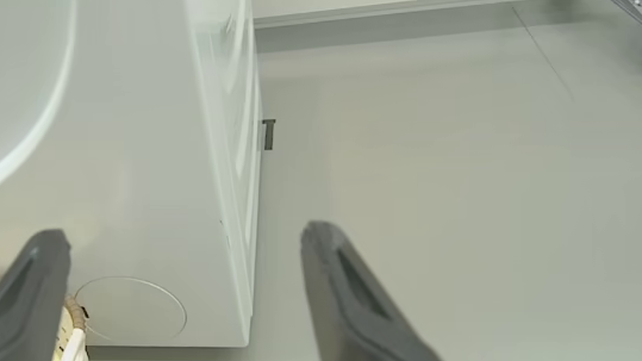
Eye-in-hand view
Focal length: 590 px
Relative to the camera, pixel x=349, y=181 sits at a depth of 31.9 inches.
The estimated distance from pixel x=502, y=190 to pixel x=78, y=60 is 23.0 inches.
The distance from the camera to pixel x=20, y=62 is 15.1 inches.
Along the camera's viewing axis, pixel x=612, y=125 is 35.3 inches out.
Of pixel x=502, y=190 and pixel x=150, y=305, the shallower in depth is pixel x=150, y=305.
